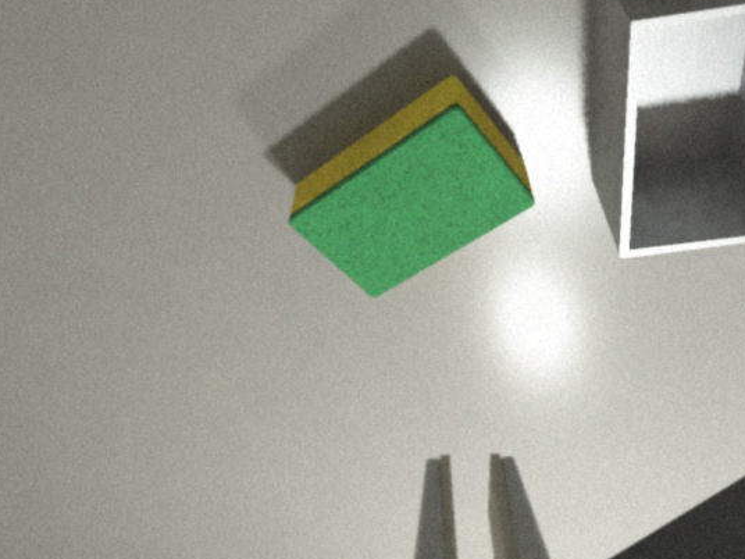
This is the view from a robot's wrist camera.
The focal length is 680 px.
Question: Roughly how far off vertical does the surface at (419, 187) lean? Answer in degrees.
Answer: 90 degrees.

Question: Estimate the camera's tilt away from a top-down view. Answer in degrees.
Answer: 42 degrees.

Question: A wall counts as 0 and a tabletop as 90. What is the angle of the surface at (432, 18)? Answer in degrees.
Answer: 90 degrees.

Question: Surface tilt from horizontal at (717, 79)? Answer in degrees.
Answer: 0 degrees.

